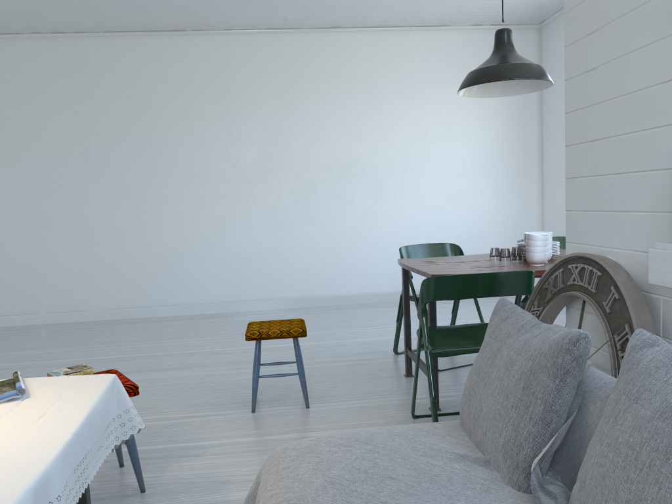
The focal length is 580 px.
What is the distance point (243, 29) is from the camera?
749 cm

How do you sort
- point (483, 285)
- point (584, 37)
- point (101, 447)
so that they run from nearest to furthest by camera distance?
point (101, 447) → point (584, 37) → point (483, 285)

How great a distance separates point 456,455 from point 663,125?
1.33 metres

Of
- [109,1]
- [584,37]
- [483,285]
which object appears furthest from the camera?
[109,1]

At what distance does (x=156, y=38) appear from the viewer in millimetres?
7426

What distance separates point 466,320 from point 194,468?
13.6 feet

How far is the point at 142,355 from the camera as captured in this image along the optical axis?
18.7 feet

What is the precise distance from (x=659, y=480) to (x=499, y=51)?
3380mm

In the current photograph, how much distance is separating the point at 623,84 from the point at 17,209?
7.37 m

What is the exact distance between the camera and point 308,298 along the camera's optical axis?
26.0 feet

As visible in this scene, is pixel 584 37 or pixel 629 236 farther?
pixel 584 37

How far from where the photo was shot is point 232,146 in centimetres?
765

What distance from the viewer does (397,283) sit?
8.05 metres

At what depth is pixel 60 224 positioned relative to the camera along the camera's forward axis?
753 centimetres

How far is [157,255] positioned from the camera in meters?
7.69

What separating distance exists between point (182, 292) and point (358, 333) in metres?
2.81

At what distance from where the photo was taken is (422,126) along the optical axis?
25.8ft

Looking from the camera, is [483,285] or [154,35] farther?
[154,35]

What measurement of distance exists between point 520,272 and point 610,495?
1861 mm

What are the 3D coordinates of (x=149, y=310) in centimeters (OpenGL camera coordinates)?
(-248, -63, -772)

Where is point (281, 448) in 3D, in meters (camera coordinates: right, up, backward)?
(-0.21, -0.72, -2.26)

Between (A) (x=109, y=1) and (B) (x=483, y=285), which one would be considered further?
(A) (x=109, y=1)

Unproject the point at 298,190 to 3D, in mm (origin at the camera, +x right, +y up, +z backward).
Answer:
(-505, 963, -7791)
